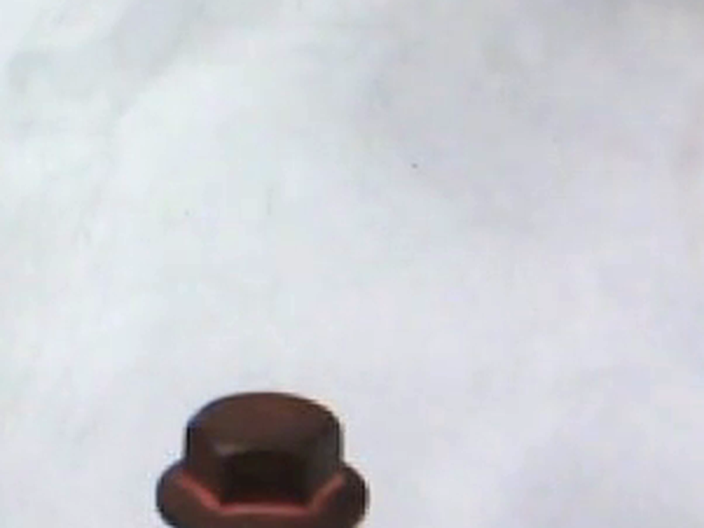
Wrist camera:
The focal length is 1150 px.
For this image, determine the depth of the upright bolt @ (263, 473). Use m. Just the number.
0.096

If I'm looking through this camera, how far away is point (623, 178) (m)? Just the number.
0.367

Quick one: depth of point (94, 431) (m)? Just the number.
0.383

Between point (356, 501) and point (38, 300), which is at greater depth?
point (38, 300)

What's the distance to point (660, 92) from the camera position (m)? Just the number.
0.374

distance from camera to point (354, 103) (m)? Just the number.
0.400

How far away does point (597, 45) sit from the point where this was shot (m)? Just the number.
0.385

